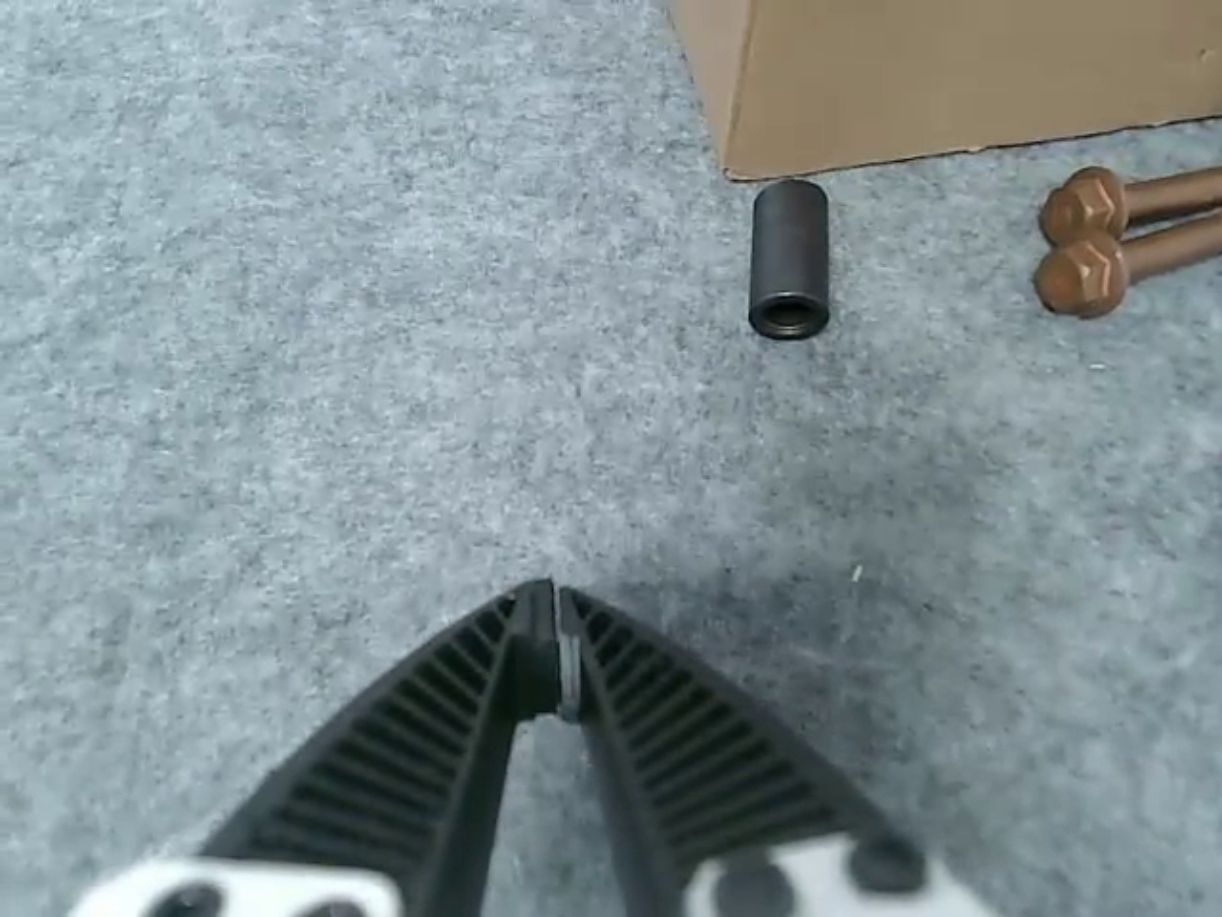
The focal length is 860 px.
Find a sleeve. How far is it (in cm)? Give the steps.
Pixel: (789, 258)
Edge pixels: (789, 180), (789, 339)
Size in pixels = 339 - 180 = 159 px
Physical size ≈ 3.8 cm
Distance from the camera = focal length · physical size / size in pixels = 860 · 3.8 / 159 = 20.6 cm
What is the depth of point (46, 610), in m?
0.176
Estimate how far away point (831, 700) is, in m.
0.168
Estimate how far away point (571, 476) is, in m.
0.189
